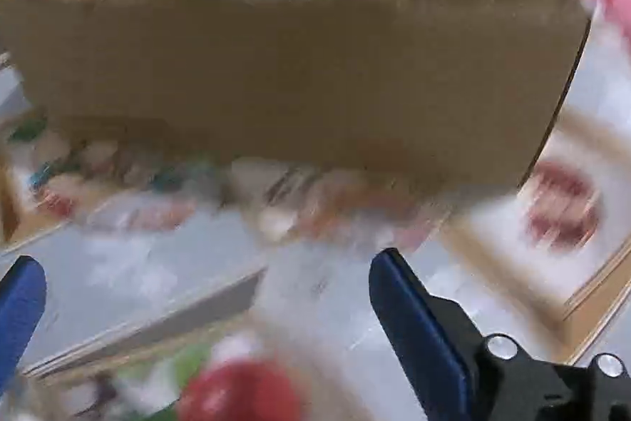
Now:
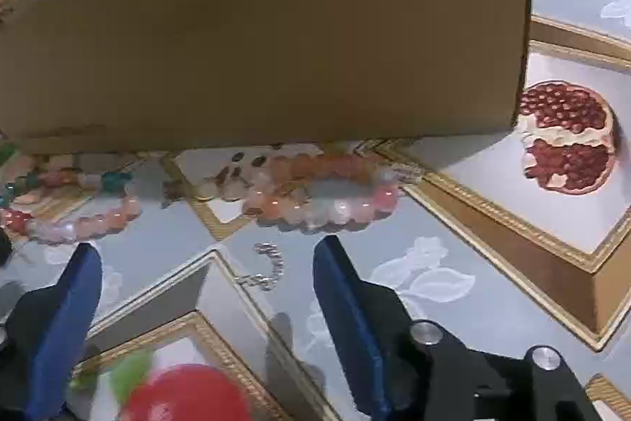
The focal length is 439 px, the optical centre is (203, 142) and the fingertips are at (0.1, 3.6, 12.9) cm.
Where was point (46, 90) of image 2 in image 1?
[112, 86]
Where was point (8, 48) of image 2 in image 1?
[80, 38]
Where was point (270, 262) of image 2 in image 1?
[318, 275]
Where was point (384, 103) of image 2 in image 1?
[425, 154]
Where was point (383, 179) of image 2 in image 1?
[417, 216]
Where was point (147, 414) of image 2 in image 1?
[205, 400]
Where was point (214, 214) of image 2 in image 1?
[265, 225]
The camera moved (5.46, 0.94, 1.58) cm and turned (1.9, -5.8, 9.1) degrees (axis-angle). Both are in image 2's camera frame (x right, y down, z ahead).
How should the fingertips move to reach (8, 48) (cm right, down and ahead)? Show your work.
Same point in image 1: (80, 38)
Lens distortion: too large to triangulate
Depth: about 20.1 cm
Right of the camera: about -9.8 cm
Down from the camera: about -4.7 cm
Offset = (right, down, depth) - fingertips = (-9.8, -4.7, 20.1) - (0.1, 3.6, 12.9) = (-9.9, -8.3, 7.2) cm
Between the fingers? no
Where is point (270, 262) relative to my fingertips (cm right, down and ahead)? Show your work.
Same point in image 1: (318, 275)
Lens distortion: small
With the camera's turn undone = (318, 275) rotated by (-1.9, 5.8, -9.1) degrees = (390, 272)
Disparity in x = 390 - 270 = 120 px
Pixels from centre = 390 - 203 = 187 px
Depth = (focal length * move right - pixels from centre * move ahead) / disparity = (439 * 5.46 - 187 * 1.58) / 120 = (2396.94 - 295.46) / 120 = 2101.48 / 120 = 17.5 cm
Right of the camera: about 2.8 cm
Down from the camera: about 5.0 cm
Offset = (right, down, depth) - fingertips = (2.8, 5.0, 17.5) - (0.1, 3.6, 12.9) = (2.7, 1.4, 4.6) cm
Between the fingers? no
